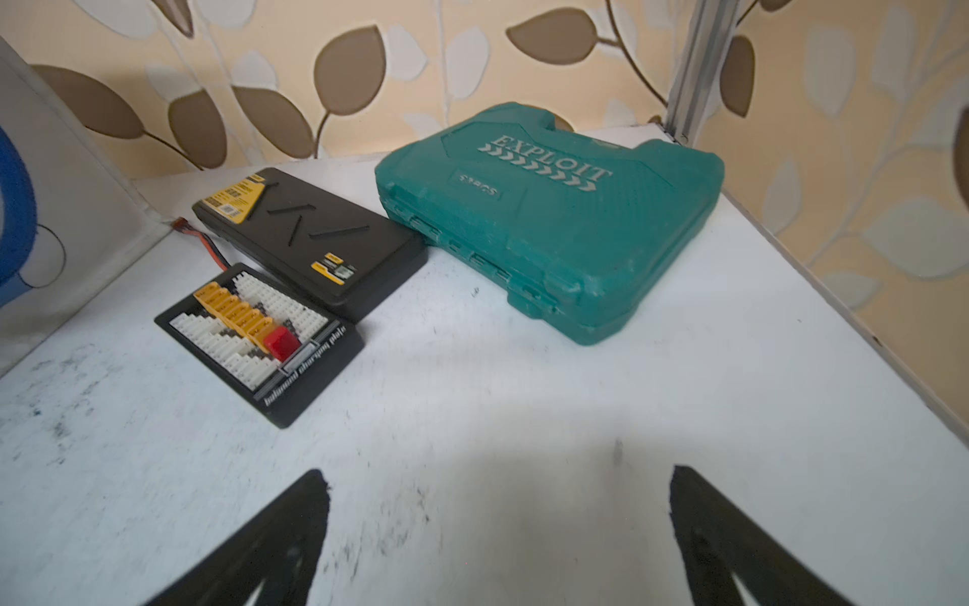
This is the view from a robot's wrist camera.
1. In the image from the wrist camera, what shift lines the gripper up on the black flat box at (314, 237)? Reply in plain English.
Go 150 mm to the left and 4 mm up.
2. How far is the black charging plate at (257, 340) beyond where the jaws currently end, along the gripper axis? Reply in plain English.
Around 114 mm forward.
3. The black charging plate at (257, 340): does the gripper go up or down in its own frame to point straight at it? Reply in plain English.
In the tool frame, the vertical direction toward the black charging plate at (257, 340) is down.
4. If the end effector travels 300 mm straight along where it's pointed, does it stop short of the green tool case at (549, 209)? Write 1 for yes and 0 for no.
0
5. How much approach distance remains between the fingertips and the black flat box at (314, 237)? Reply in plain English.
206 mm along the approach axis.
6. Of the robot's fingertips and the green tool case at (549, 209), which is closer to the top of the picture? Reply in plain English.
The green tool case at (549, 209) is closer to the top edge than the robot's fingertips.
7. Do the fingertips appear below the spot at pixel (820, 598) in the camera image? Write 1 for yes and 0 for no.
0.
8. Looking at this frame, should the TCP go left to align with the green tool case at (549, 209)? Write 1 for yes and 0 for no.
0
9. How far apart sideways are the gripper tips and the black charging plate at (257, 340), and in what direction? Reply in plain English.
Best guess: 148 mm to the left.
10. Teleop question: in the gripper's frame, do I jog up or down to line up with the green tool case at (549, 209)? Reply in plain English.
To aim directly at the green tool case at (549, 209), the end effector must shift, in its own frame, up.
